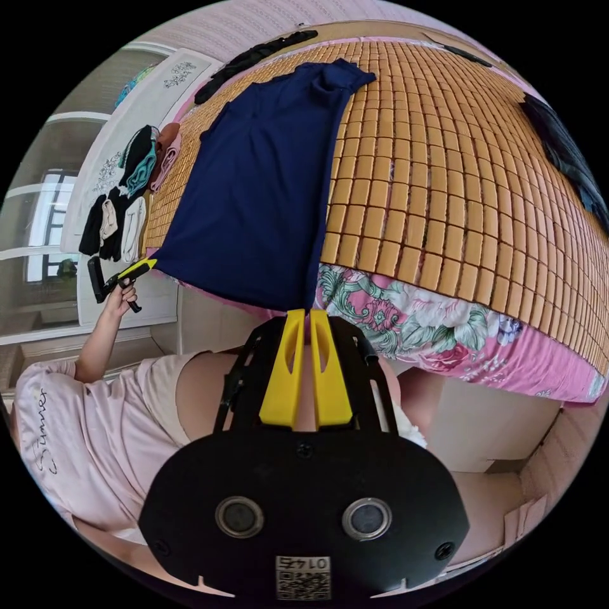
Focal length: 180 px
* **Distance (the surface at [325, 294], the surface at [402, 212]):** 0.148 m.
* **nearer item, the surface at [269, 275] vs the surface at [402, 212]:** The surface at [402, 212].
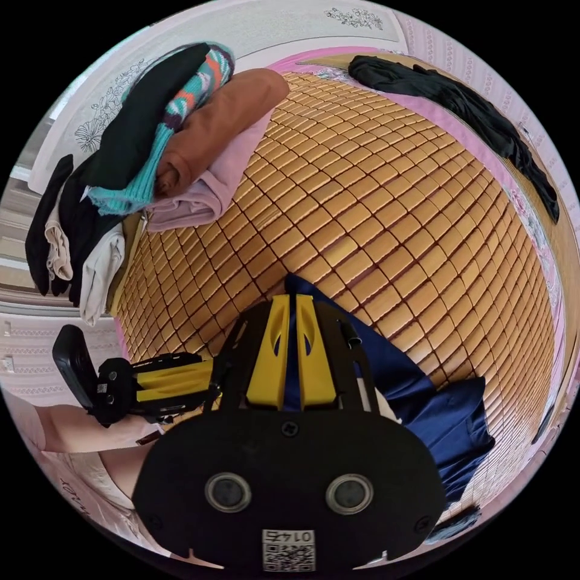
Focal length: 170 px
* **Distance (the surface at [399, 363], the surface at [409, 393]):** 0.043 m.
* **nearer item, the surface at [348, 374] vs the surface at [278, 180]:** The surface at [348, 374].
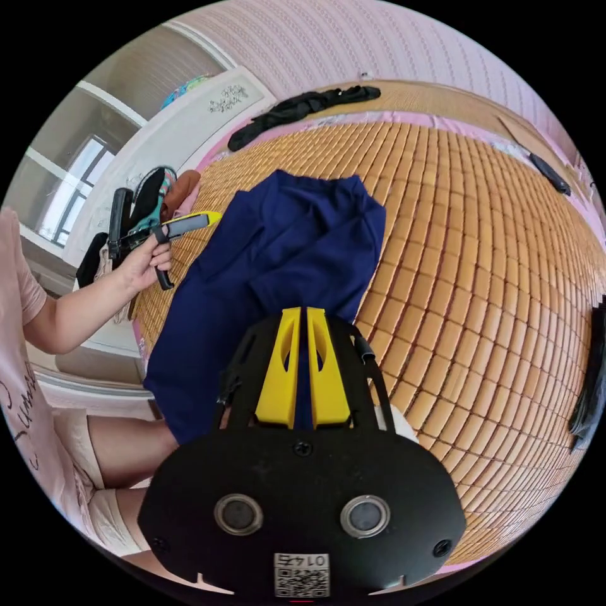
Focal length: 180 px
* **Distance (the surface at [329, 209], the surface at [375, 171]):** 0.135 m.
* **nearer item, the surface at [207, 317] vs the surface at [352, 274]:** The surface at [352, 274].
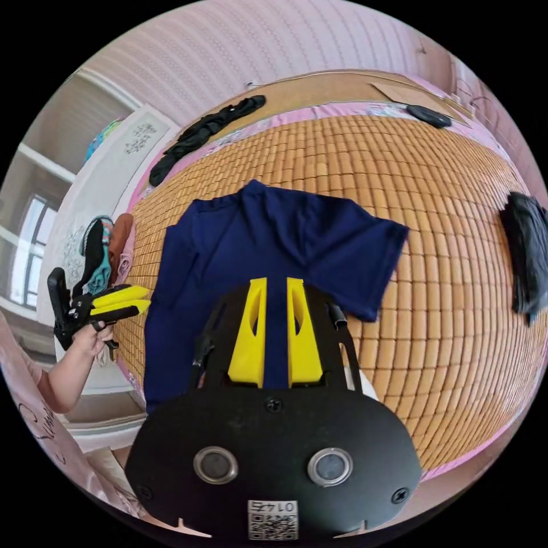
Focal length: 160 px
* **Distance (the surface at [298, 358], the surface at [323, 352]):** 0.012 m.
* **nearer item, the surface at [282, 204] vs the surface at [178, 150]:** The surface at [282, 204].
